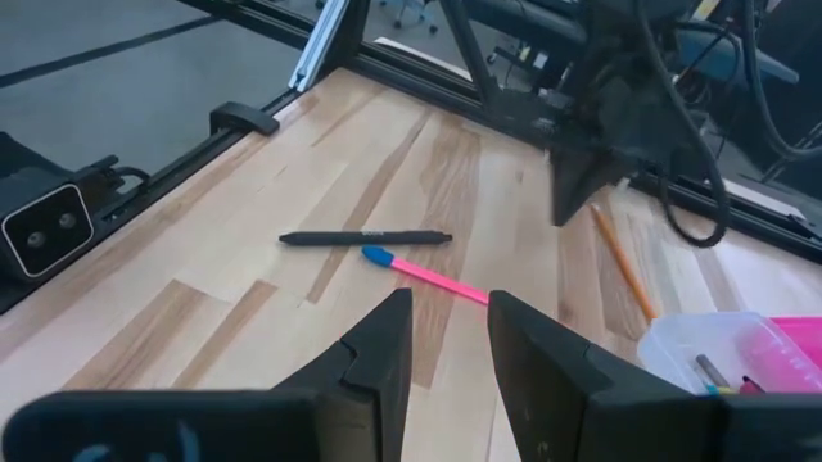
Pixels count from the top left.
For alignment with the black pen at (312, 238), the direction of travel is left.
The along-axis distance from the fingertips to the black pen at (312, 238) works out to 200 millimetres.
